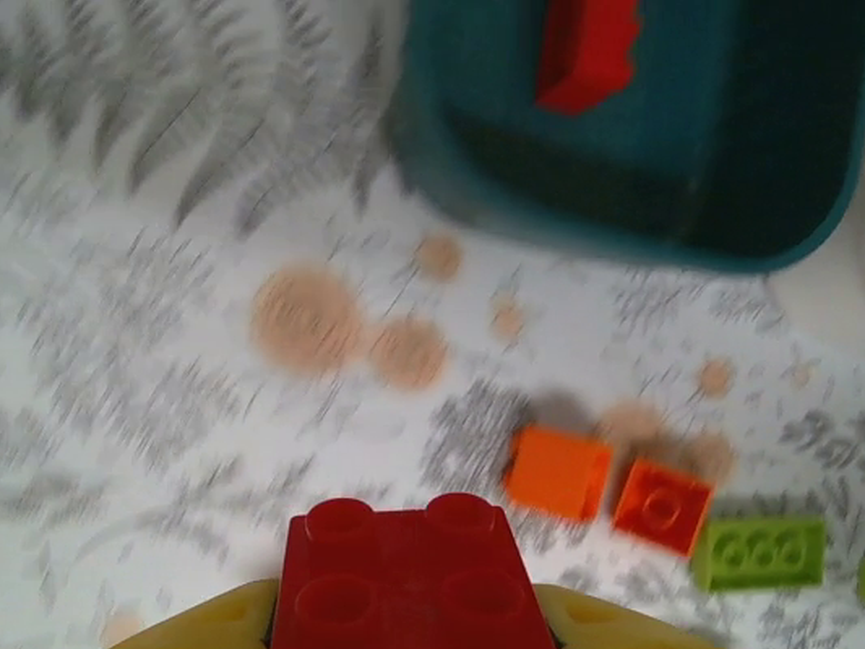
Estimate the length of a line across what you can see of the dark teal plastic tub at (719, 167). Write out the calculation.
True size ~ 16.3 cm
Edge pixels: (391, 135), (864, 135)
Apparent size = 864 - 391 = 473 px
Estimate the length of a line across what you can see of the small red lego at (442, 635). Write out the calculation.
True size ~ 3.0 cm
Edge pixels: (273, 635), (550, 635)
Apparent size = 550 - 273 = 277 px
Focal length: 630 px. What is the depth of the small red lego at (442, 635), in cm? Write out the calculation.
Depth = focal length * true size / apparent size = 630 * 3.0 / 277 = 6.8 cm
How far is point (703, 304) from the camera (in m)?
0.278
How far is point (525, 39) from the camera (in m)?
0.248
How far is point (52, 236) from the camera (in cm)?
21.1
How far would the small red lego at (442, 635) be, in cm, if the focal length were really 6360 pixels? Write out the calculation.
Depth = focal length * true size / apparent size = 6360 * 3.0 / 277 = 68.9 cm
